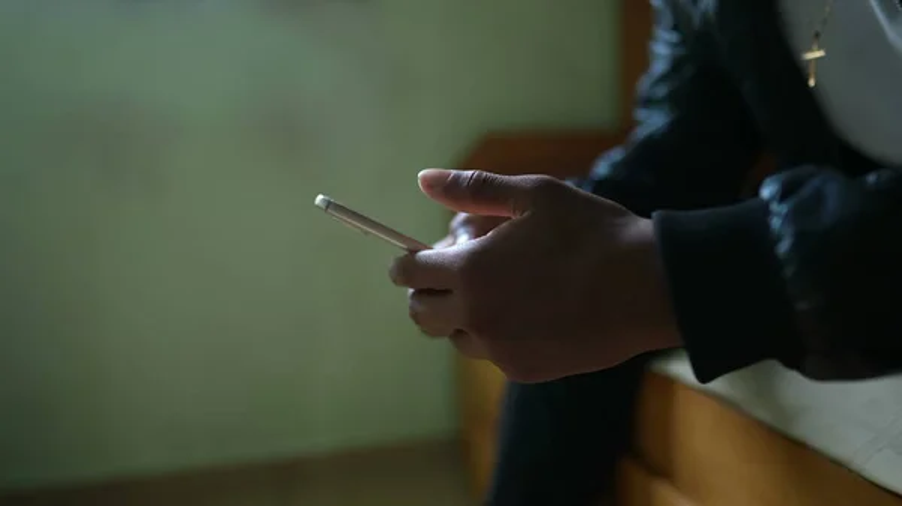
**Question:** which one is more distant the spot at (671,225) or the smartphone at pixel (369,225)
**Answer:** smartphone at pixel (369,225)

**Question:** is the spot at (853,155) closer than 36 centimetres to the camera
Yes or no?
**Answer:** No.

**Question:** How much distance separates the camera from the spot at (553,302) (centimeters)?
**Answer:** 51.4

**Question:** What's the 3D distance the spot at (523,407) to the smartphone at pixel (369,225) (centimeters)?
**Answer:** 20.7

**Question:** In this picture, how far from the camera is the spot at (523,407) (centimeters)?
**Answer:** 75.8

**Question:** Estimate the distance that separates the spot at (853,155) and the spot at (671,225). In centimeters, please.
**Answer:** 26.3

